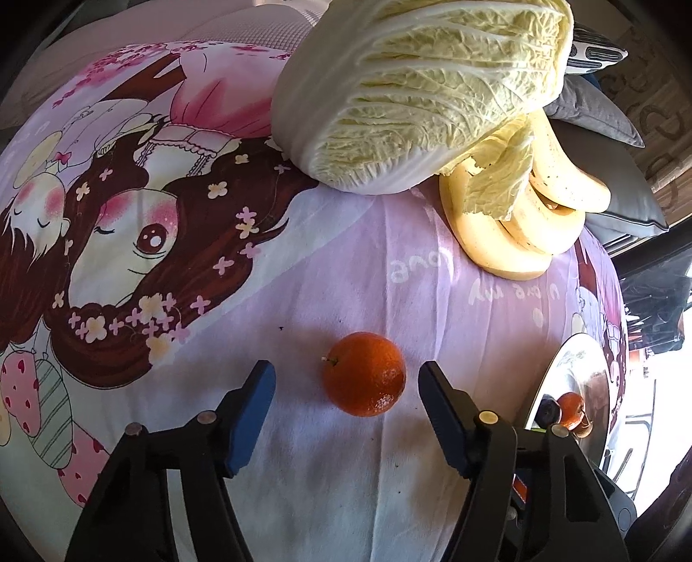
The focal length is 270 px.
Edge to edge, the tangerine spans 0.039 m.
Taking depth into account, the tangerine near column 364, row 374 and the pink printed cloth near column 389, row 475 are 0.075 m apart.
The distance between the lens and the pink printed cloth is 0.127 m.
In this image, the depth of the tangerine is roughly 0.110 m.
